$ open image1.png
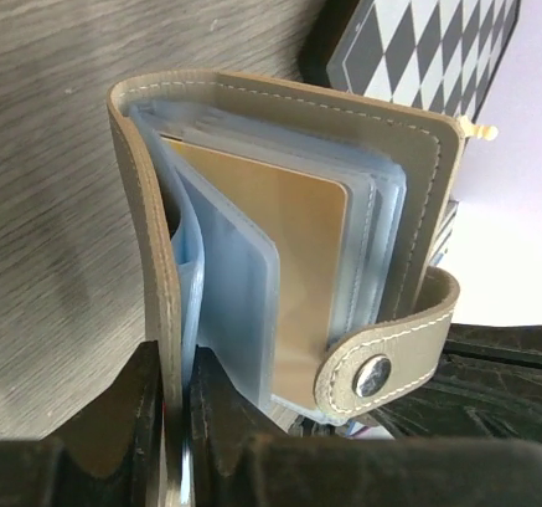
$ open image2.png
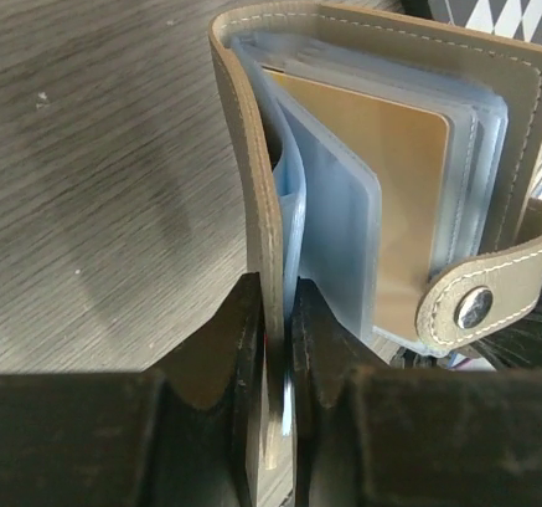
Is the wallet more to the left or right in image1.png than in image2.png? Left
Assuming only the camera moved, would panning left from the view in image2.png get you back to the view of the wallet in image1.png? No
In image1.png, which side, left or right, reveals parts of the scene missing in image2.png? Right
